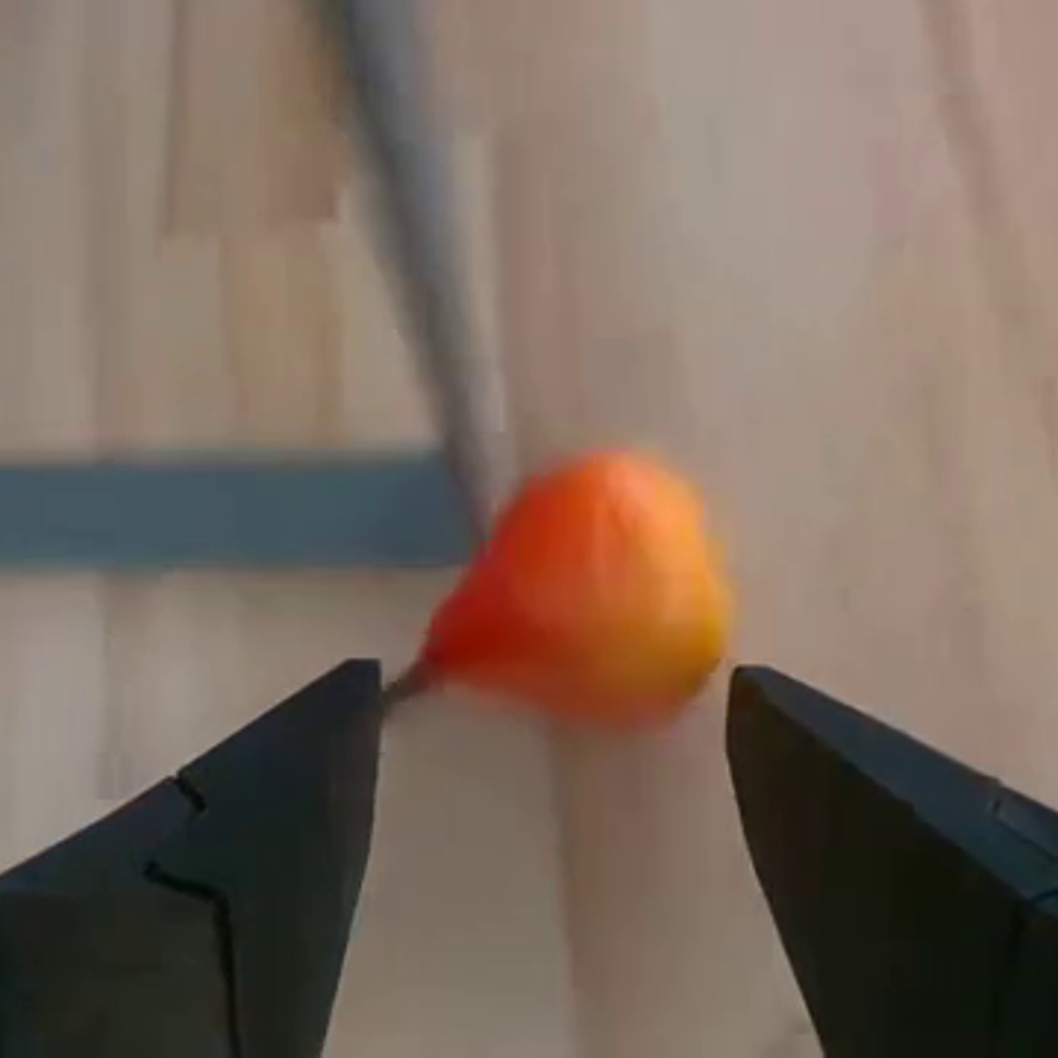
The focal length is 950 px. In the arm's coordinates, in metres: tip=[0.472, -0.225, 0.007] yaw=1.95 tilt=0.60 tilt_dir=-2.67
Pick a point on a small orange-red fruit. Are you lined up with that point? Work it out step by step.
Small orange-red fruit: at (583, 583)
Spot straight below the gripper: (573, 698)
Offset right in the picture ~ 0.002 m
Offset up in the picture ~ 0.013 m
Picture right, in the arm's axes = (cos(yaw), sin(yaw)) = (cos(1.95), sin(1.95)) = (-0.370, 0.929)
Picture up, in the arm's axes = (-sin(yaw), cos(yaw)) = (-0.929, -0.370)
Move = offset right * picture right + offset up * picture up = 0.002 * (-0.370, 0.929) + 0.013 * (-0.929, -0.370) = (-0.013, -0.003) m
New position = tip + move = (0.472, -0.225) + (-0.013, -0.003) = (0.459, -0.228) m
Distance to move = sqrt((-0.013)**2 + (-0.003)**2) = 0.013 m
Lined up (within 0.02 m)? 0.013 < 0.02, so yes
